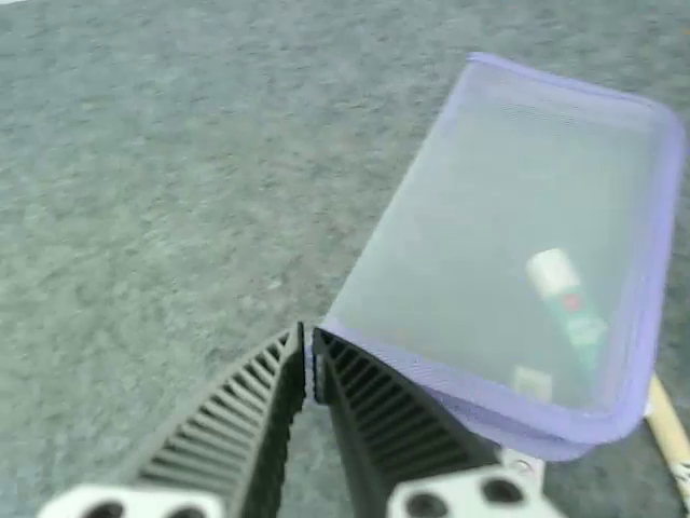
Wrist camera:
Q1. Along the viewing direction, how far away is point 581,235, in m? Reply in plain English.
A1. From the viewpoint of this photo, point 581,235 is 0.261 meters away.

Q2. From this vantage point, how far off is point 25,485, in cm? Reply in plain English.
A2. Point 25,485 has a depth from the camera of 20.8 centimeters.

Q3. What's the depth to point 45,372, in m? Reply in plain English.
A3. Point 45,372 lies at roughly 0.233 meters from the camera.

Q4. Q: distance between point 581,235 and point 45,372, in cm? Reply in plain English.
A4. The 3D distance between point 581,235 and point 45,372 comes to 27.9 centimeters.

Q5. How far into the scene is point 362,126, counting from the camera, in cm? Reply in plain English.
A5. Along the camera's viewing axis, point 362,126 is 30.5 centimeters out.

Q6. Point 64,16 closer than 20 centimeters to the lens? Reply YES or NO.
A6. NO

